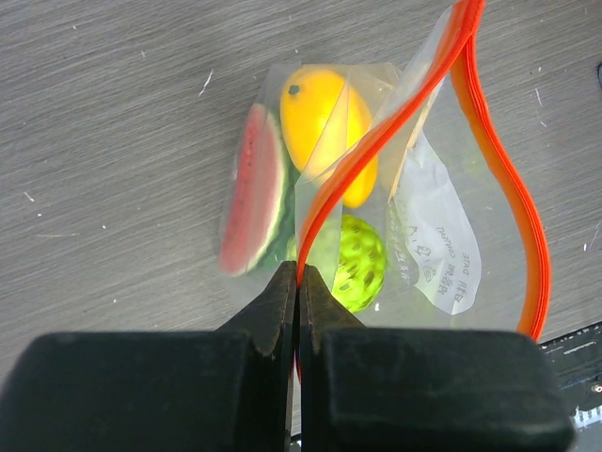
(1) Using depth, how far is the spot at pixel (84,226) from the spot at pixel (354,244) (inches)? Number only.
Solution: 9.6
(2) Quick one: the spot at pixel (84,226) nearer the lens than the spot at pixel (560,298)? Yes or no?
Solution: yes
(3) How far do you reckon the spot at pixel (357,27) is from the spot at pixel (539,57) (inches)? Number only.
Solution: 6.9
